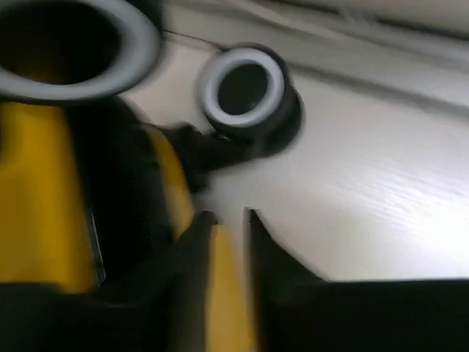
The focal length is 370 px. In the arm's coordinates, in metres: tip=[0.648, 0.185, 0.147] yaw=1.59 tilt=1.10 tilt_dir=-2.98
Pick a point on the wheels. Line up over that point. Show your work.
Wheels: at (245, 90)
Going straight down, the gripper lands at: (279, 231)
Offset right in the image ≈ -0.009 m
Offset up in the image ≈ 0.084 m
Image right, in the arm's axes = (cos(yaw), sin(yaw)) = (cos(1.59), sin(1.59)) = (-0.019, 1.000)
Image up, in the arm's axes = (-sin(yaw), cos(yaw)) = (-1.000, -0.019)
Move = offset right × image right + offset up × image up = -0.009 × (-0.019, 1.000) + 0.084 × (-1.000, -0.019) = (-0.084, -0.011) m
Target = tip + move = (0.648, 0.185) + (-0.084, -0.011) = (0.564, 0.174) m
Distance to move = √((-0.084)² + (-0.011)²) = 0.085 m
Lined up to begin with (within 0.02 m)? 0.085 ≥ 0.02, so no
